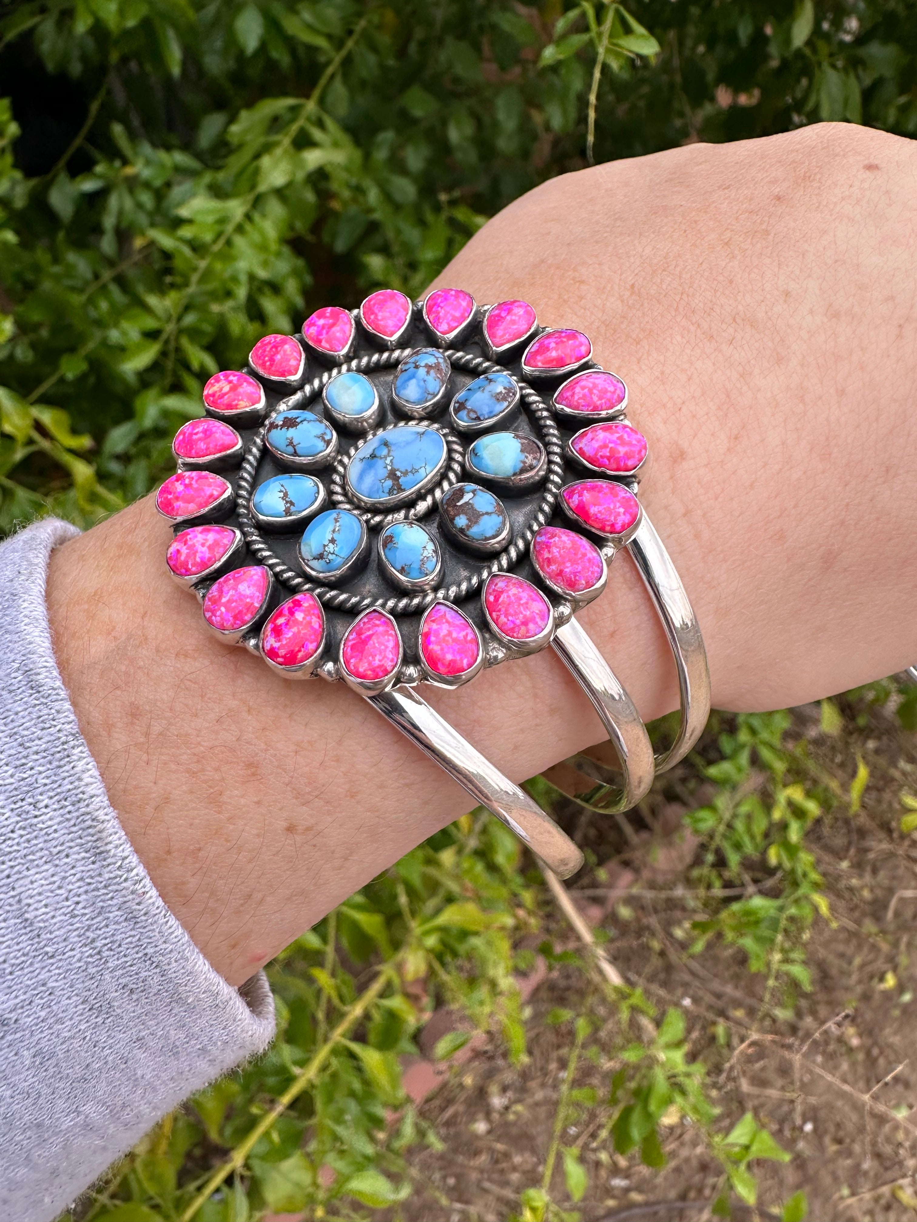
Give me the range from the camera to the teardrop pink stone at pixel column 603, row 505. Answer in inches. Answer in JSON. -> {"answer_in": 6.2}
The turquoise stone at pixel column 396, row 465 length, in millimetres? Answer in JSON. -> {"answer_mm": 14}
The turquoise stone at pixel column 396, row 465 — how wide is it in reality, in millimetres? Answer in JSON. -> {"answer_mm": 9}
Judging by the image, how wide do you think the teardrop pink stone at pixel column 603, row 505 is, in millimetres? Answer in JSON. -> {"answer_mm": 6}
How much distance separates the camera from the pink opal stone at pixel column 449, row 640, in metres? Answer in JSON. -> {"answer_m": 0.151}
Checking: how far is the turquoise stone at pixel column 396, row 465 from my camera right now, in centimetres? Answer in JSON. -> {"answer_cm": 16.0}
